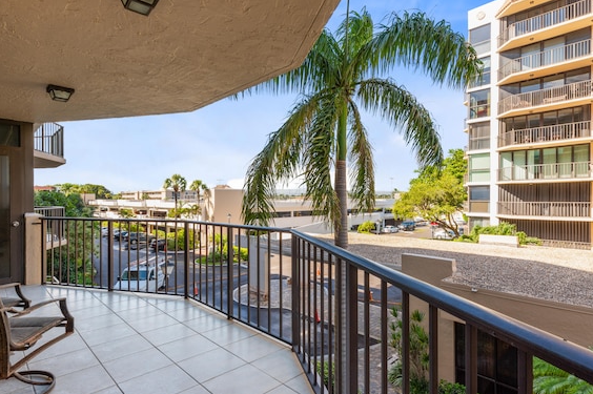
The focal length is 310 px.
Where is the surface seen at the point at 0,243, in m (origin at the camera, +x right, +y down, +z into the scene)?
(-4.31, 0.67, 4.62)

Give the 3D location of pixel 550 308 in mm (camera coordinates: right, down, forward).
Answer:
(4276, 1874, 5206)

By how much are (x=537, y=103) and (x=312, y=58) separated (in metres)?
13.5

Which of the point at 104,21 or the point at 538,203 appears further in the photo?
the point at 538,203

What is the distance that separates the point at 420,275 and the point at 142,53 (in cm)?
616

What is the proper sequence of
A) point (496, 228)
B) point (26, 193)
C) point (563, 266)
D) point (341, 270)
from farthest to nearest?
point (496, 228) > point (563, 266) > point (26, 193) > point (341, 270)

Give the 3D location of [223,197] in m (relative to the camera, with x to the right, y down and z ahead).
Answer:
(-5.84, -0.01, 25.15)

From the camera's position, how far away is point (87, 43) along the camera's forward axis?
234 centimetres

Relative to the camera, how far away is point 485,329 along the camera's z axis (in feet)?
2.32

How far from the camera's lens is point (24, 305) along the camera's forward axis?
2.31 meters

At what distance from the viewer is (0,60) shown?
257cm

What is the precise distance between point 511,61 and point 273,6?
663 inches

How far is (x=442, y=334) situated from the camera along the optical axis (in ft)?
19.3

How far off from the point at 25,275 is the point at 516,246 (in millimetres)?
13158

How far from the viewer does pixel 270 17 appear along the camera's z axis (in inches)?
82.1

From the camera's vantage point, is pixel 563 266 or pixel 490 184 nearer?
pixel 563 266

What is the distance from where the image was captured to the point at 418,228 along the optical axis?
37055 mm

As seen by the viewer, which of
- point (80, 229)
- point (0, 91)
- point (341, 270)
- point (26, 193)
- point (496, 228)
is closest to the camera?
point (341, 270)

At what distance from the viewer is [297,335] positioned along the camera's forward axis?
8.13 feet

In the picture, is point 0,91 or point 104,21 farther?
point 0,91

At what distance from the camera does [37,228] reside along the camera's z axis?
483 cm

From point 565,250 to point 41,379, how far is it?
42.1ft

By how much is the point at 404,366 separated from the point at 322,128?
4094 millimetres
